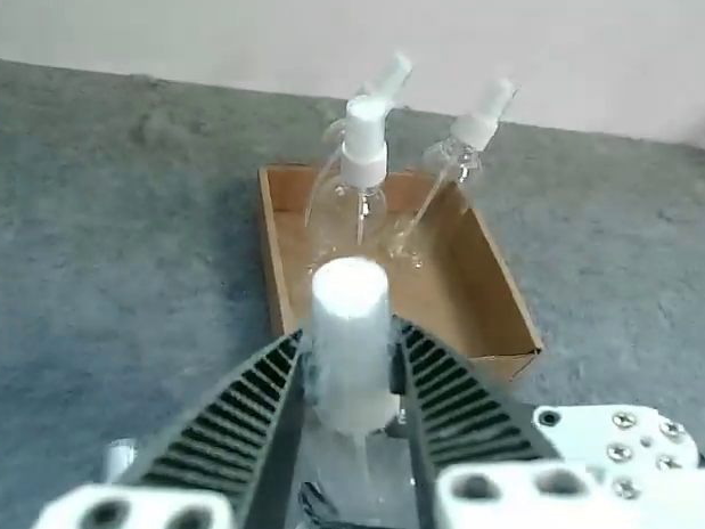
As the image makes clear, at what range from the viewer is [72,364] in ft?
0.906

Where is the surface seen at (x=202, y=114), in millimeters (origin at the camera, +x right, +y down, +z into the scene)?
(-125, -124, 427)

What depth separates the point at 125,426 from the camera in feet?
0.866

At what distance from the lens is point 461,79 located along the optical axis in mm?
507

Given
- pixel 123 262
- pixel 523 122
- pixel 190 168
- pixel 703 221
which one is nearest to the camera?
pixel 123 262

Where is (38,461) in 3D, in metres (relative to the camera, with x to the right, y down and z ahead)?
(-0.150, 0.094, 0.245)

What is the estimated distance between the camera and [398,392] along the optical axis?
0.409 feet

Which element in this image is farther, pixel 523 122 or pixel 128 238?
pixel 523 122

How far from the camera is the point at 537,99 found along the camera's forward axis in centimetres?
54.2

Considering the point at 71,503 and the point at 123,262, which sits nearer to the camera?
the point at 71,503

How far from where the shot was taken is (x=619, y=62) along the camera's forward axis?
0.523 metres

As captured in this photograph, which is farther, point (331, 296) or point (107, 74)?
point (107, 74)

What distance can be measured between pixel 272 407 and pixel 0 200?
1.035ft

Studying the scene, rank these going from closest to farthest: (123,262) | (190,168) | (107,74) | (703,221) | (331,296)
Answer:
1. (331,296)
2. (123,262)
3. (190,168)
4. (107,74)
5. (703,221)

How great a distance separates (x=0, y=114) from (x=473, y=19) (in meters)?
0.392

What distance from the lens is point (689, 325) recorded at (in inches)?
15.73

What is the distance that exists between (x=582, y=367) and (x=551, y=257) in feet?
0.321

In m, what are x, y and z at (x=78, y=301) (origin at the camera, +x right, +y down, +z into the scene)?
(-0.159, 0.021, 0.299)

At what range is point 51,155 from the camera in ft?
1.193

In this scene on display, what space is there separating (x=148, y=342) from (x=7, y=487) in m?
0.093

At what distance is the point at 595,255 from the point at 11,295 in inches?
16.37

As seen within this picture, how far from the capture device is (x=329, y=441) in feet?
0.451

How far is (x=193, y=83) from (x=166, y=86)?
0.023m
